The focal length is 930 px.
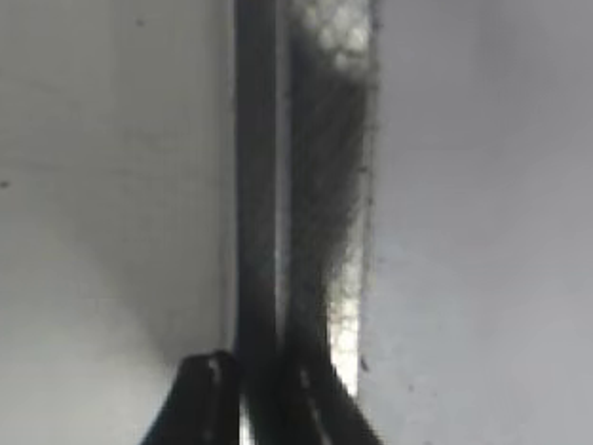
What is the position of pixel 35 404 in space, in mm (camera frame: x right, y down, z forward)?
(-37, 26, 132)

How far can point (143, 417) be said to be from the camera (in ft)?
0.445

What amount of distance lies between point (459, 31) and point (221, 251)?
0.043m

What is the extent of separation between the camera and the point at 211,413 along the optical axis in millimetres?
101

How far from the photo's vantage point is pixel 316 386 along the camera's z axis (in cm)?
10.8

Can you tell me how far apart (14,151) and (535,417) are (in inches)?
3.30

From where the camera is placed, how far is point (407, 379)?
0.450 ft

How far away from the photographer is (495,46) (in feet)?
0.390

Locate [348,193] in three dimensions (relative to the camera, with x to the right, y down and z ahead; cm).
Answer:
(0.7, -0.4, 12.5)

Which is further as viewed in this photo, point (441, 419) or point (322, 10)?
point (441, 419)

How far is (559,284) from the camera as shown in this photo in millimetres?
134

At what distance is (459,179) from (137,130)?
43mm

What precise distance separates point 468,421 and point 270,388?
3.0 centimetres

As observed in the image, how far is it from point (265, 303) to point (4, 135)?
4.2cm

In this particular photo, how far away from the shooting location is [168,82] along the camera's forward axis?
11.7 cm

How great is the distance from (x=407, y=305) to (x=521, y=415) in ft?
0.084

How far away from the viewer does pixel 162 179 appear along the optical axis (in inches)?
4.83

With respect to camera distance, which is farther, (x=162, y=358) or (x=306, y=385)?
(x=162, y=358)

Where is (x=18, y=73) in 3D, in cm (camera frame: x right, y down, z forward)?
(-3.5, -1.9, 11.4)

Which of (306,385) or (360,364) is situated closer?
(306,385)

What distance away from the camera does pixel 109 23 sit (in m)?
0.113
